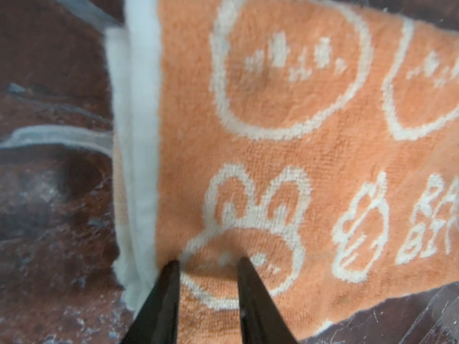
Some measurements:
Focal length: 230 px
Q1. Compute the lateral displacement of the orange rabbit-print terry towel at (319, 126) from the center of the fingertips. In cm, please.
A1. right 3.9

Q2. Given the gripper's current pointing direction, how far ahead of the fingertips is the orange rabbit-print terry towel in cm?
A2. 1.0

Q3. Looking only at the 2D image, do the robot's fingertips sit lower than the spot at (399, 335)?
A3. no

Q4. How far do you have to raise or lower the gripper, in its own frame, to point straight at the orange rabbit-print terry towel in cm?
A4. up 5.7

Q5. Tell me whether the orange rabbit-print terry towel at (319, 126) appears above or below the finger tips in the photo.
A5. above

